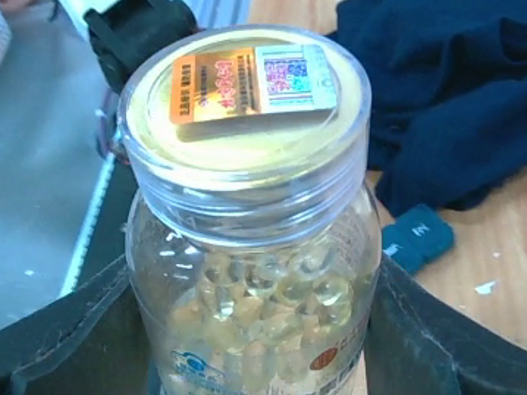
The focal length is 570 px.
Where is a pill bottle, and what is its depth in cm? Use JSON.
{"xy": [254, 228], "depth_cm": 8.5}
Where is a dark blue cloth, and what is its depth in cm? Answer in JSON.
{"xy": [489, 77], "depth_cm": 44.8}
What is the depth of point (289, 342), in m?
0.10
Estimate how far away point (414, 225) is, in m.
0.42
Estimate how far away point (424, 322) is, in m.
0.09
